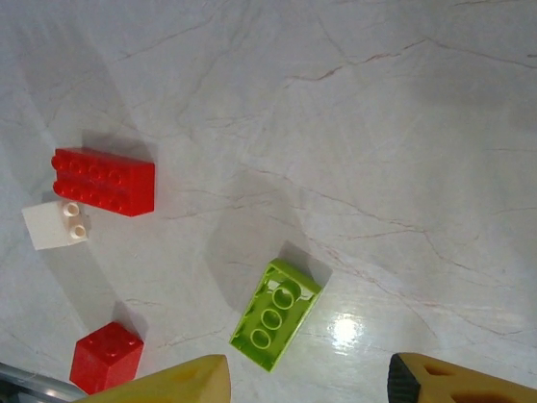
Input: Which direction, right or left, do you sweep the red lego located at (114,183) to get it farther from the gripper, as the camera sees it?
Output: left
Input: If the lime green lego located at (285,295) is to end up where the red lego located at (114,183) is now, must it go right or left in the camera view?
Output: left
